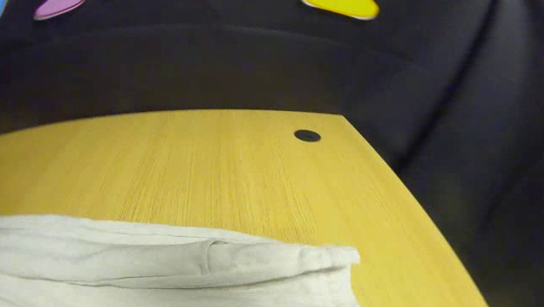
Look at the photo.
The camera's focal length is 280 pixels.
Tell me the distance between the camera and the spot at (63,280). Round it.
19 centimeters.
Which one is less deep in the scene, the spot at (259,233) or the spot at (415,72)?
The spot at (259,233).
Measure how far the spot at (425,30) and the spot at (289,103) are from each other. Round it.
41 centimeters.
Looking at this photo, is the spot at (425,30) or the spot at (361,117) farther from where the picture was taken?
The spot at (361,117).
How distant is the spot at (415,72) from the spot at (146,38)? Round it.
63 centimeters.
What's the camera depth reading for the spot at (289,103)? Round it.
66 centimeters.
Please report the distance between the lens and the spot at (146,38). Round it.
46 centimeters.
